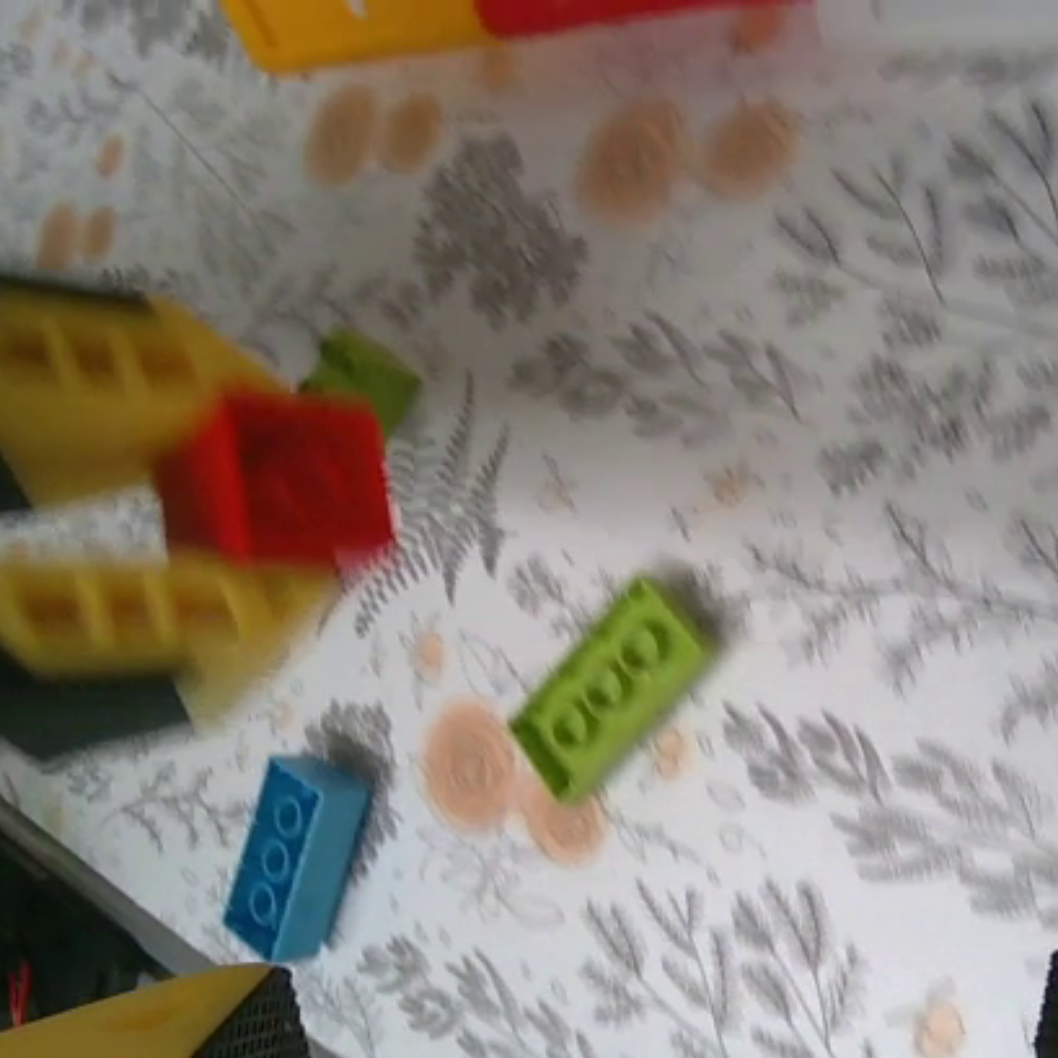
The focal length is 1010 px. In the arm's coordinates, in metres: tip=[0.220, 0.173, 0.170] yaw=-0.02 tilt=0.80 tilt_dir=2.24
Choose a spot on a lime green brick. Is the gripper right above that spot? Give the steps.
Lime green brick: pixel (642, 653)
Going straight down, the gripper lands at: (1055, 862)
Error right in the picture ≈ -0.104 m
Error up in the picture ≈ 0.054 m
Picture right, in the arm's axes = (cos(yaw), sin(yaw)) = (cos(-0.02), sin(-0.02)) = (1.000, -0.020)
Picture up, in the arm's axes = (-sin(yaw), cos(yaw)) = (0.020, 1.000)
Move = error right × picture right + error up × picture up = -0.104 × (1.000, -0.020) + 0.054 × (0.020, 1.000) = (-0.103, 0.056) m
Target = tip + move = (0.220, 0.173) + (-0.103, 0.056) = (0.117, 0.229) m
Length of the move = √((-0.103)² + 0.056²) = 0.117 m
Lined up (within 0.02 m)? 0.117 ≥ 0.02, so no
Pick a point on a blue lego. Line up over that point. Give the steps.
Blue lego: pixel (309, 808)
Going straight down, the gripper lands at: (1055, 862)
Error right in the picture ≈ -0.231 m
Error up in the picture ≈ 0.011 m
Picture right, in the arm's axes = (cos(yaw), sin(yaw)) = (cos(-0.02), sin(-0.02)) = (1.000, -0.020)
Picture up, in the arm's axes = (-sin(yaw), cos(yaw)) = (0.020, 1.000)
Move = error right × picture right + error up × picture up = -0.231 × (1.000, -0.020) + 0.011 × (0.020, 1.000) = (-0.231, 0.016) m
Target = tip + move = (0.220, 0.173) + (-0.231, 0.016) = (-0.011, 0.189) m
Length of the move = √((-0.231)² + 0.016²) = 0.232 m
Lined up to begin with (within 0.02 m)? 0.232 ≥ 0.02, so no
